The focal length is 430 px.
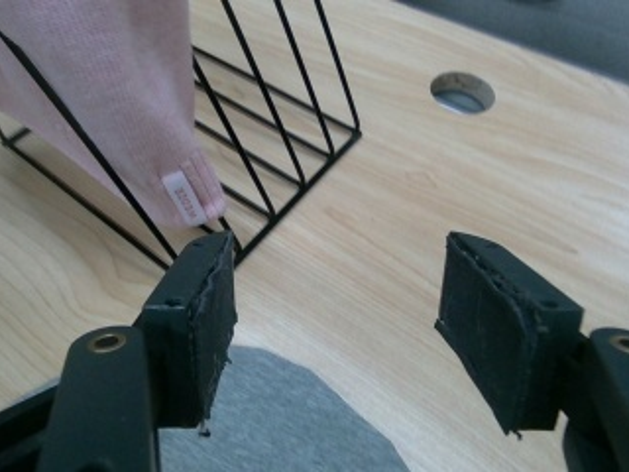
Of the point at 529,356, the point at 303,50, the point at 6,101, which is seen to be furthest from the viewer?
the point at 303,50

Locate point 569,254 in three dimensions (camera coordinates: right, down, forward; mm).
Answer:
(151, 11, 257)

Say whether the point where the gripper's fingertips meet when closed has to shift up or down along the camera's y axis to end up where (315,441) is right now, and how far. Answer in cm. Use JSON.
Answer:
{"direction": "down", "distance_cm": 8.4}

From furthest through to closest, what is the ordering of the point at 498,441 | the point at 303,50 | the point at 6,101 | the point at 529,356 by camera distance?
the point at 303,50 > the point at 6,101 > the point at 498,441 > the point at 529,356

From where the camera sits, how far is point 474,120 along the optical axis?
31.5cm

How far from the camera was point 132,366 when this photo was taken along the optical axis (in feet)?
0.201

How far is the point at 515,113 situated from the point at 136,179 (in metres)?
0.275

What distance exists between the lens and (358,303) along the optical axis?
23.3cm

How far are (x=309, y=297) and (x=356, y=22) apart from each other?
0.269m

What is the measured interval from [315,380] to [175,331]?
14.5 cm

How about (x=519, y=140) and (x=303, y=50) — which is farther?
(x=303, y=50)

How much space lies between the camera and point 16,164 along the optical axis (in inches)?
10.84

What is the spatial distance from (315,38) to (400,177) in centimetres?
16.3

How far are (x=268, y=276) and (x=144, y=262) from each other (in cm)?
7.2

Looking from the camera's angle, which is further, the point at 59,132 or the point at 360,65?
the point at 360,65

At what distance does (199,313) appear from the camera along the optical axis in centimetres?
7.4

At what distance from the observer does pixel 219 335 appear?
87 millimetres

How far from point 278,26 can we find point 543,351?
0.368m

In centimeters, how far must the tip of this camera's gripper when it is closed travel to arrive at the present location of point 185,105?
11.2

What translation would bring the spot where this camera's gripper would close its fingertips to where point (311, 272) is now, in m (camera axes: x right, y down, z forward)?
(-0.007, 0.012, 0.130)

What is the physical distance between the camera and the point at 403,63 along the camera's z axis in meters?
0.349

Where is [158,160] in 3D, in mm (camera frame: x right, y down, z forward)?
(-67, -32, 180)

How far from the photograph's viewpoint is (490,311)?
83mm

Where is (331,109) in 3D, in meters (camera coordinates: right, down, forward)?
(0.012, -0.094, 0.316)

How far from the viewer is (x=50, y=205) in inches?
10.20

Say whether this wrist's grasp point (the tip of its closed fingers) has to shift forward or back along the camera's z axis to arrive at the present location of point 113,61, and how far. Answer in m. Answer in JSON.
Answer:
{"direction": "forward", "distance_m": 0.038}

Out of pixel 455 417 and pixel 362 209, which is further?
pixel 362 209
